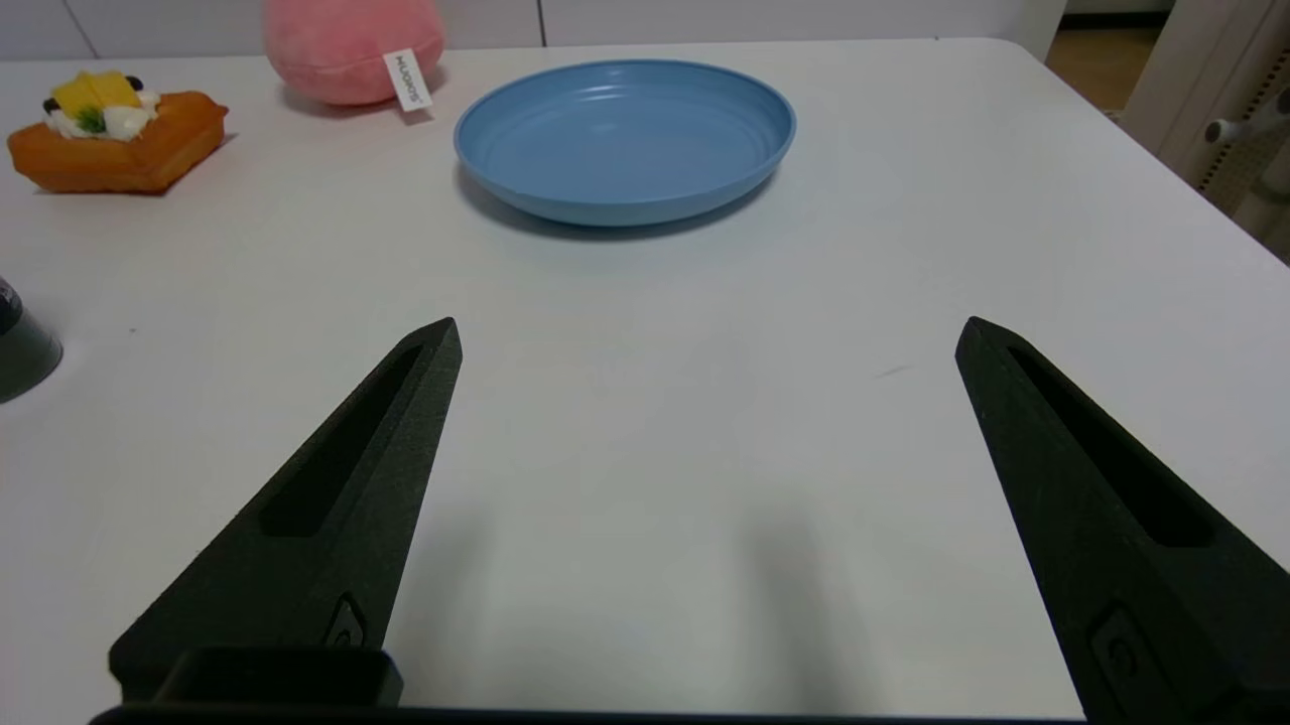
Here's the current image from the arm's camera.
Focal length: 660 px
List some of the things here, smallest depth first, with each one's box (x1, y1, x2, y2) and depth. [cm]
dark grey cylindrical object: [0, 278, 62, 403]; 27.0 cm
waffle pastry toy: [8, 71, 228, 193]; 37.4 cm
blue plate: [456, 60, 796, 227]; 41.3 cm

